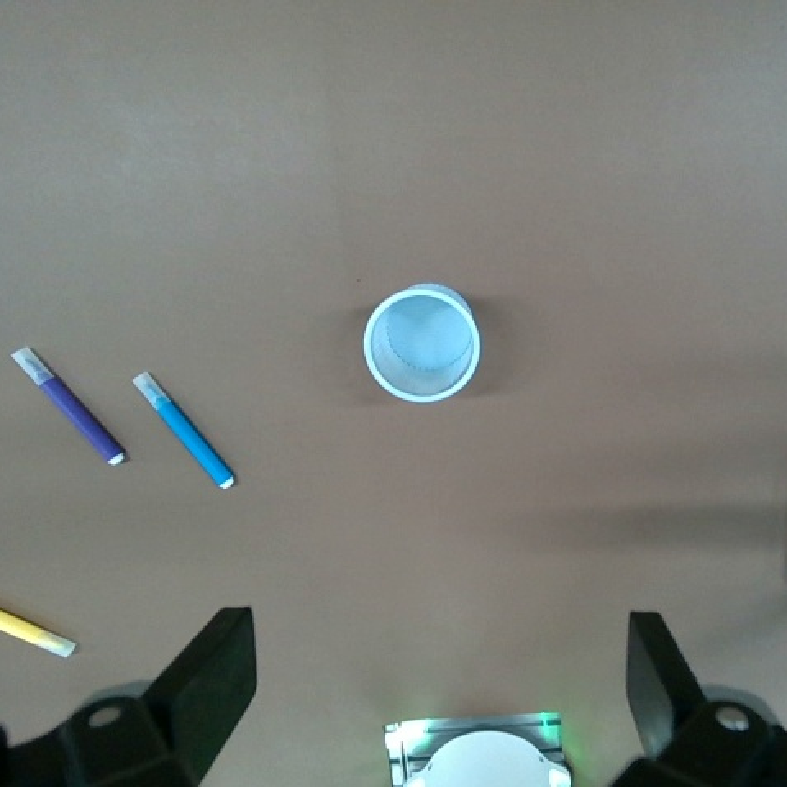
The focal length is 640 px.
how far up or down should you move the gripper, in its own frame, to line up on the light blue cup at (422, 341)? Up: 6.0 cm.
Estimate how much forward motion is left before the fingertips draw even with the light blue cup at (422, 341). Approx. 42.6 cm.
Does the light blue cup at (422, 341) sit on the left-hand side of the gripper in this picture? Yes
